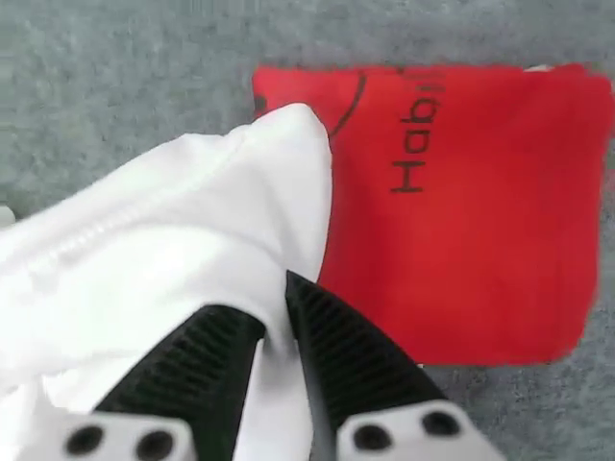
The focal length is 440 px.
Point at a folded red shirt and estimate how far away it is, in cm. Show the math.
Pixel: (461, 212)
Endpoints: (433, 66), (434, 364)
Size in pixels = sqrt((434 - 433)^2 + (364 - 66)^2) = 298 px
Physical size: about 15.1 cm
Depth = focal length * physical size / size in pixels = 440 * 15.1 / 298 = 22.3 cm
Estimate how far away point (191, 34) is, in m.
0.22
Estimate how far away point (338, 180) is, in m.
0.22
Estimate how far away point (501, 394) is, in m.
0.25
